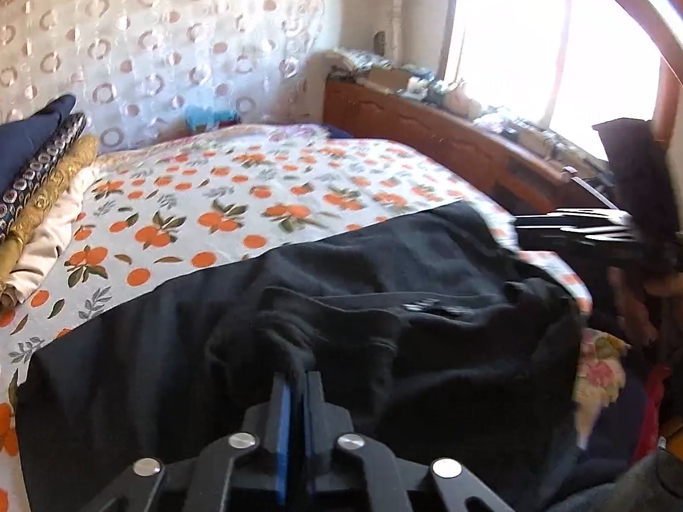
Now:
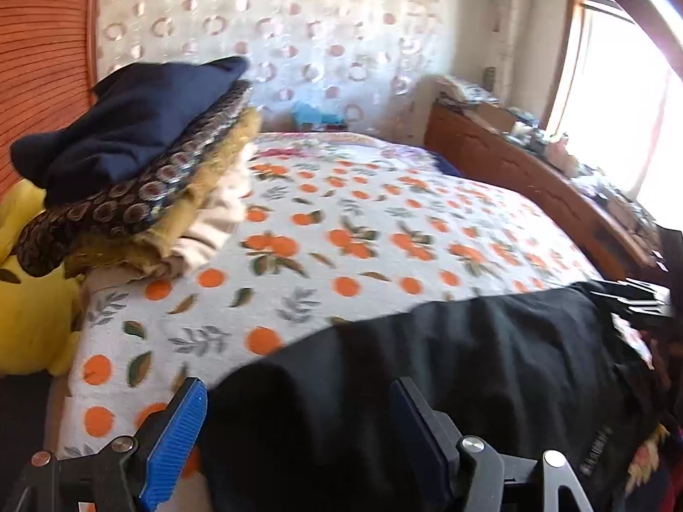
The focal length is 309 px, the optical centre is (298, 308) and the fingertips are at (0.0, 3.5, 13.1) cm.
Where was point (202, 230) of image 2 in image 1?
[30, 261]
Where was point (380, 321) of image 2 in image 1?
[133, 302]
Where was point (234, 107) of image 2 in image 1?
[56, 145]
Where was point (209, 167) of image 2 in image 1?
[34, 206]
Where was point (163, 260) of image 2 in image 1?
[2, 293]
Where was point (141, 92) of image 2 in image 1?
out of view
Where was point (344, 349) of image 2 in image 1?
[105, 333]
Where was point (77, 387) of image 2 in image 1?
out of view
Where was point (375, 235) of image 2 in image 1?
[183, 221]
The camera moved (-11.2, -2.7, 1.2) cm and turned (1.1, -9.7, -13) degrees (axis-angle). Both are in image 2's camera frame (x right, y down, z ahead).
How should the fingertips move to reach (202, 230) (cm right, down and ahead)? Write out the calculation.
Same point in image 1: (30, 261)
Lens distortion: too large to triangulate
Depth by eye ≈ 21.2 cm
Right of the camera ≈ -6.9 cm
Down from the camera ≈ -5.6 cm
From the fingertips = (right, down, depth) − fingertips = (-6.9, -5.6, 21.2) − (0.0, 3.5, 13.1) = (-6.9, -9.1, 8.1) cm
Would the fingertips close on that exact spot? no
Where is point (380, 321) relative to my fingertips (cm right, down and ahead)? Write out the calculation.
Same point in image 1: (133, 302)
Lens distortion: too large to triangulate
Depth by eye ≈ 18.6 cm
Right of the camera ≈ 5.1 cm
Down from the camera ≈ 0.8 cm
From the fingertips = (right, down, depth) − fingertips = (5.1, 0.8, 18.6) − (0.0, 3.5, 13.1) = (5.1, -2.7, 5.5) cm
Would the fingertips close on that exact spot? no
